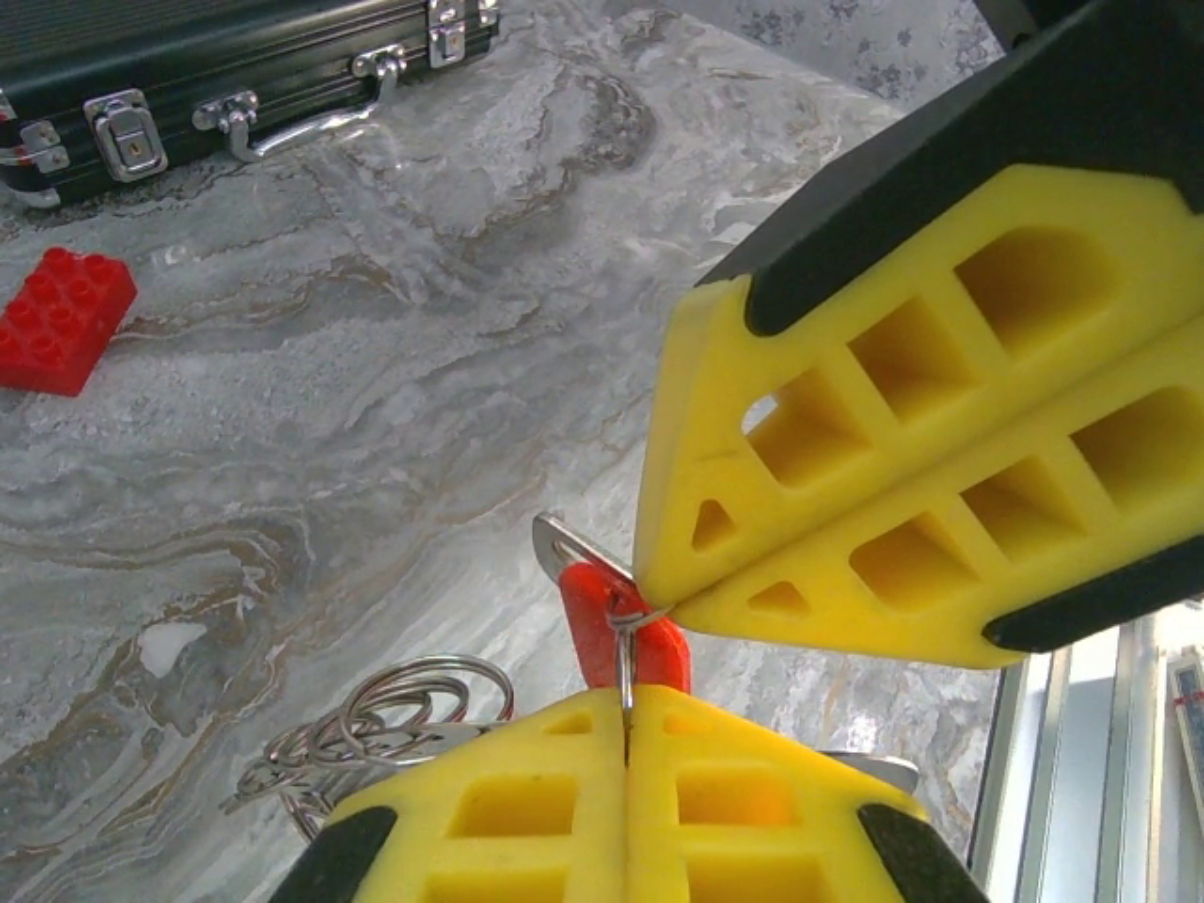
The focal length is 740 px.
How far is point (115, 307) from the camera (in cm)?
32.4
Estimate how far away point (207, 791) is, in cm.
23.8
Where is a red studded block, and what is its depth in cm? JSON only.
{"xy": [64, 315], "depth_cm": 30.1}
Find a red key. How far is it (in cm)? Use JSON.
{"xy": [591, 593], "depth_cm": 11.3}
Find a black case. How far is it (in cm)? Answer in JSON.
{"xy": [98, 74], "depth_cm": 32.5}
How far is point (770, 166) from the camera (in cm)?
49.5
